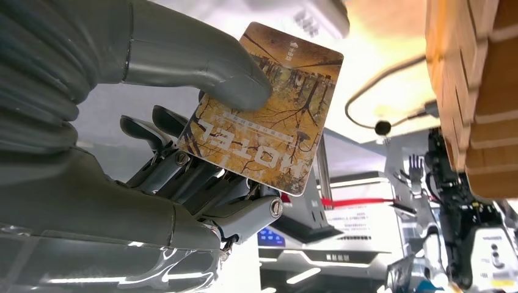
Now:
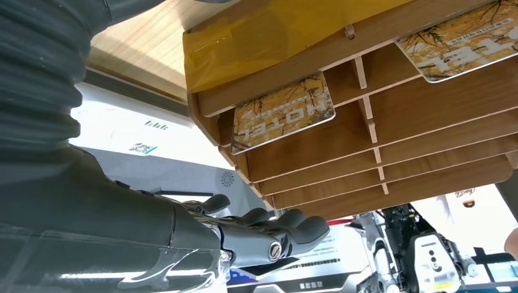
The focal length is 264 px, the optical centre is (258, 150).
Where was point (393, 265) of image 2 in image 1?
[444, 253]
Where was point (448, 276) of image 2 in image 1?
[510, 275]
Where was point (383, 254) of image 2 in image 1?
[435, 240]
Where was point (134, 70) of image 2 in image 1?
out of view
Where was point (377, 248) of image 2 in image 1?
[429, 233]
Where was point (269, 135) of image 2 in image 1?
moved
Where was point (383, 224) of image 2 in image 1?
[436, 208]
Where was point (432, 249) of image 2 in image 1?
[496, 244]
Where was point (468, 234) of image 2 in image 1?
out of view
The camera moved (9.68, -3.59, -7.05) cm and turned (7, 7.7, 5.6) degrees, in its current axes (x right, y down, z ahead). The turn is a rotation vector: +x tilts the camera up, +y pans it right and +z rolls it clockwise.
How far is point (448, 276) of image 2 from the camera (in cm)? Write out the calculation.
In image 1: (510, 275)
Lens distortion: small
With the camera's turn undone = (510, 275) rotated by (-7, -7.7, -5.6) degrees = (473, 277)
Parallax in x = 473 − 448 = 25 px
Pixels from centre = 473 − 258 = 215 px
Depth = (focal length × move right − pixels from centre × move ahead) / parallax = (264 × 9.68 − 215 × (-7.05)) / 25 = (2555.52 − (-1515.75)) / 25 = 4071.27 / 25 = 162.9 cm
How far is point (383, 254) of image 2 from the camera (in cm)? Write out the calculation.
In image 1: (435, 240)
Lens distortion: small
With the camera's turn undone = (435, 240) rotated by (-7, -7.7, -5.6) degrees = (403, 253)
Parallax in x = 403 − 383 = 20 px
Pixels from centre = 403 − 258 = 145 px
Depth = (focal length × move right − pixels from centre × move ahead) / parallax = (264 × 9.68 − 145 × (-7.05)) / 20 = (2555.52 − (-1022.25)) / 20 = 3577.77 / 20 = 178.9 cm
